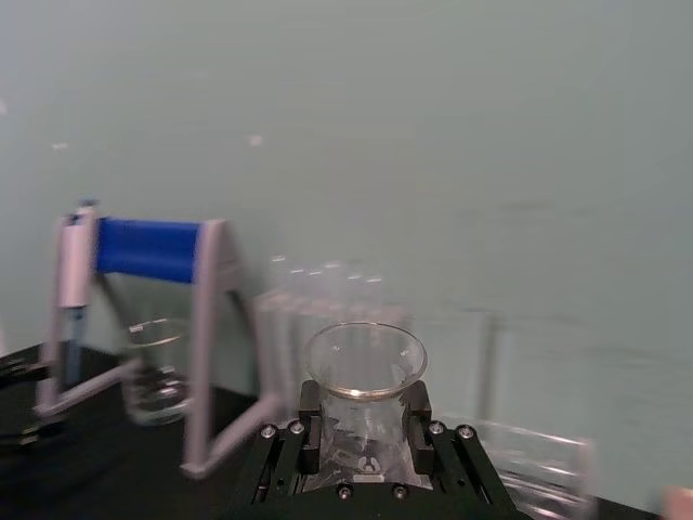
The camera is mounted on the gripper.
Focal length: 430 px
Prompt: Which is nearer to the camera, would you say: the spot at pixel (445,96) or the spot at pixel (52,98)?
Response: That would be the spot at pixel (445,96).

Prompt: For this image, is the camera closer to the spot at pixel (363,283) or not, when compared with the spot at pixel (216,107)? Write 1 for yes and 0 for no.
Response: 1

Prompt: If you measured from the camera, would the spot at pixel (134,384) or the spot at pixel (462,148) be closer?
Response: The spot at pixel (462,148) is in front.

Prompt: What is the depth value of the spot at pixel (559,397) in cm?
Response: 40.9 centimeters.

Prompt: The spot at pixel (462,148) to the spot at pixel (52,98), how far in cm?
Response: Somewhere around 66.6 centimeters.

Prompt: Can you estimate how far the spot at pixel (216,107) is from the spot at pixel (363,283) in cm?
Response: Around 29.8 centimeters, point to point.

